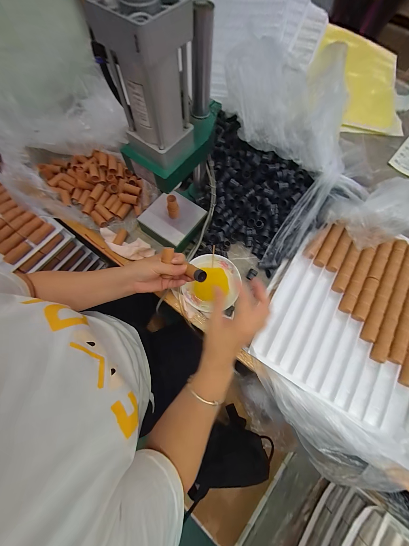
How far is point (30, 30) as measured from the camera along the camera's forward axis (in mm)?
422

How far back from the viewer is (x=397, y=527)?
38.3cm

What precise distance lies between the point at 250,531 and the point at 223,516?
3.59 inches

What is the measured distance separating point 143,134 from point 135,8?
0.113 metres

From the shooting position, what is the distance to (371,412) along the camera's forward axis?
0.373m

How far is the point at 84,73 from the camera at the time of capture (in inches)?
19.13

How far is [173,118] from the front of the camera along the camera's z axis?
0.271 m

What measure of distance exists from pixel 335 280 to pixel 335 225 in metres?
0.132

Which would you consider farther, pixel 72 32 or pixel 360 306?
pixel 72 32

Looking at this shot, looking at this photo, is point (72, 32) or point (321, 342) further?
point (72, 32)

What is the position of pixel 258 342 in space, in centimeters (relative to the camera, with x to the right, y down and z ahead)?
(11.0, 14.1, 40.0)

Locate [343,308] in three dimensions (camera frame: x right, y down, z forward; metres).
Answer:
(0.300, 0.076, 0.424)

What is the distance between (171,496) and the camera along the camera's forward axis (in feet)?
0.755

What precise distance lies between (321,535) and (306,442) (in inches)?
12.27

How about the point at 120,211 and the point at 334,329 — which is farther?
the point at 120,211

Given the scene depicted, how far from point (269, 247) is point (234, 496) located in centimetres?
79.6

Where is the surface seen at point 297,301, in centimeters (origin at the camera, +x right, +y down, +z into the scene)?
(20.7, 6.5, 44.0)

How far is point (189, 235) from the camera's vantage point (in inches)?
18.55

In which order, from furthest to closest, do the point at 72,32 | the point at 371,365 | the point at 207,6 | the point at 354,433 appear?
the point at 72,32 > the point at 371,365 > the point at 354,433 > the point at 207,6

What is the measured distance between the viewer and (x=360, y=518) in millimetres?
402

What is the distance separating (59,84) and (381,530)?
3.943ft

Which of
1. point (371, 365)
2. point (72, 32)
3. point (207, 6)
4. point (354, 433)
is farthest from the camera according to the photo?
point (72, 32)

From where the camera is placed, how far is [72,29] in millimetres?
462
